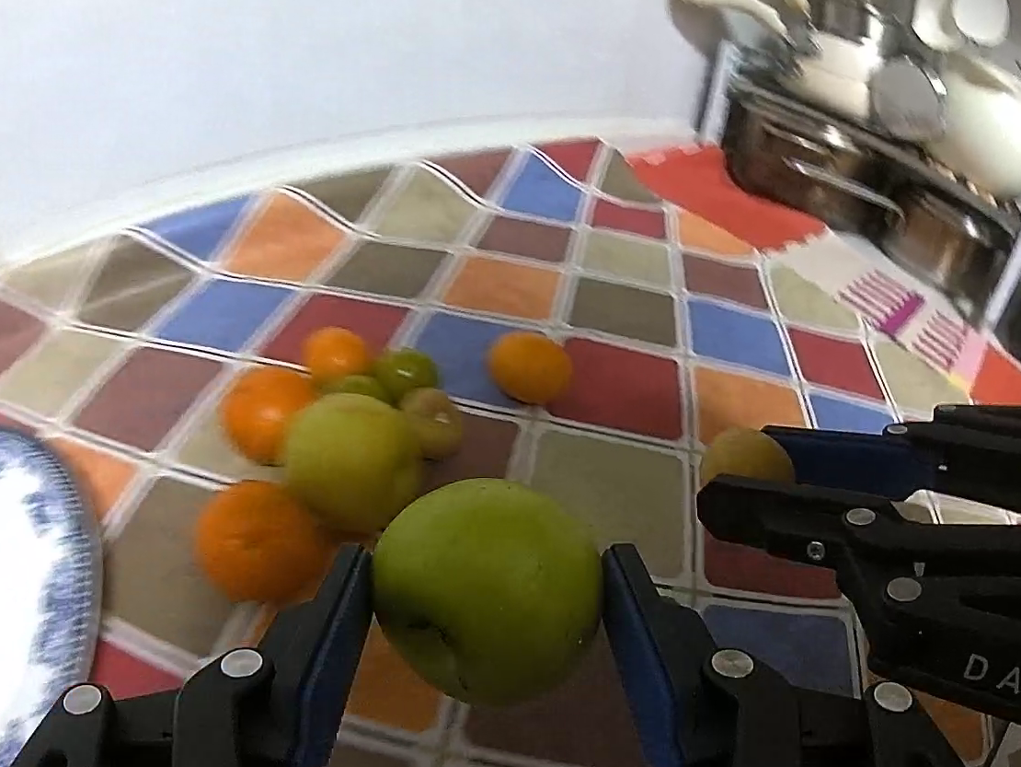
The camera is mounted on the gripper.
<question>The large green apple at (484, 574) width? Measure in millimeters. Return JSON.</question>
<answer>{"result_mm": 46}</answer>
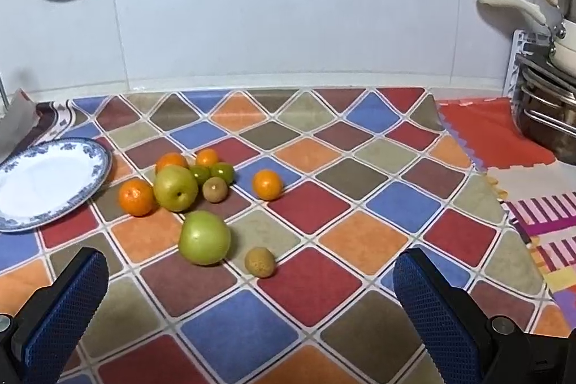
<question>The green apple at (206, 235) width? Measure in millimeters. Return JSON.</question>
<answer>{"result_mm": 44}</answer>
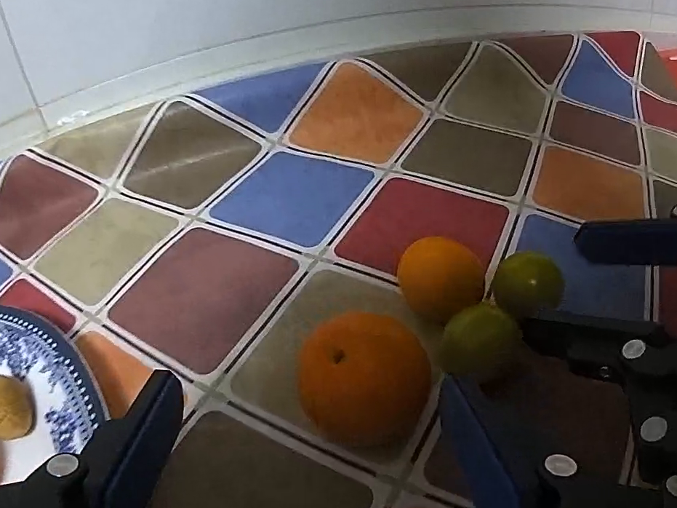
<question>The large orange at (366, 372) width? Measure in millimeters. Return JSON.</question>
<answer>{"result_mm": 40}</answer>
